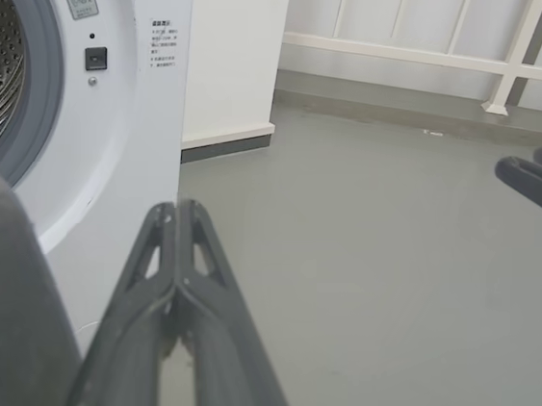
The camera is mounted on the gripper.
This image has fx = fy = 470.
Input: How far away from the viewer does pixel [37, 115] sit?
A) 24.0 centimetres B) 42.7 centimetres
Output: B) 42.7 centimetres
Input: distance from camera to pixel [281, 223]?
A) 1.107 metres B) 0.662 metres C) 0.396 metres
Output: A) 1.107 metres
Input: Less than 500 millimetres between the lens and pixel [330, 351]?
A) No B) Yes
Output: A) No
